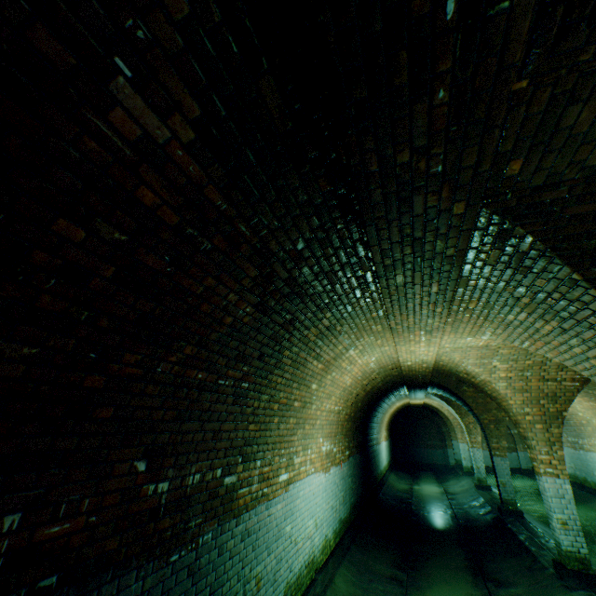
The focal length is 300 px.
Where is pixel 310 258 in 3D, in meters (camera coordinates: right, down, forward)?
(0.12, -0.37, 2.75)

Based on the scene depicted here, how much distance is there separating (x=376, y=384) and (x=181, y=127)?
948 centimetres

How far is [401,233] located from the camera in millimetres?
2451

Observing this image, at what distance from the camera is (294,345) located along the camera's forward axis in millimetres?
3943

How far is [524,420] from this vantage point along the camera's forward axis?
22.6 feet

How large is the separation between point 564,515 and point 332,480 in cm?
485

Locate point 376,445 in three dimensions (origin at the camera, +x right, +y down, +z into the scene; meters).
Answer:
(4.10, 7.70, 15.54)

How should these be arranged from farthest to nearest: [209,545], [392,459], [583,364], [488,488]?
1. [392,459]
2. [488,488]
3. [583,364]
4. [209,545]

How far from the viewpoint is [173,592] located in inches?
98.4

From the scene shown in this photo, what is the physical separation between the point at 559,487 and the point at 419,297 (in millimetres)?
6416

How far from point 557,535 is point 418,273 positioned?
737 cm

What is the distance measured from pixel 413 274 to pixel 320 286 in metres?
0.97

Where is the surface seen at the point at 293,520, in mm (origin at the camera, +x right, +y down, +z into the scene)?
(-69, 3663, 4914)

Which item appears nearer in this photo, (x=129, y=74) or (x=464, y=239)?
(x=129, y=74)

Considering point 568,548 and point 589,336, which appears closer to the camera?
point 589,336

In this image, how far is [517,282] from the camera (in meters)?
3.11

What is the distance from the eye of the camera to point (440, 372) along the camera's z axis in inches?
356

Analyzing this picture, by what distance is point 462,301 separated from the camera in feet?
13.0

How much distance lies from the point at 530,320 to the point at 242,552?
14.5ft

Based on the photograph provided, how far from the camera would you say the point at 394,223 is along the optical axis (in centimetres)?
233

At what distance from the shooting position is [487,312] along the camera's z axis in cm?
403

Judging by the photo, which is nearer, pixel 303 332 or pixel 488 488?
pixel 303 332

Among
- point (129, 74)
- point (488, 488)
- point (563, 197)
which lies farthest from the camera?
point (488, 488)
